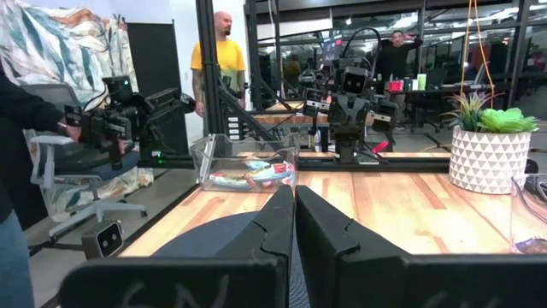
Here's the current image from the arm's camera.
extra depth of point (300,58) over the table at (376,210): 13.2 ft
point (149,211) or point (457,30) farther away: point (457,30)
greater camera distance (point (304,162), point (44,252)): point (44,252)
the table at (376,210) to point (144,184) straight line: 9.9 ft
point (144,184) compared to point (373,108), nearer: point (373,108)
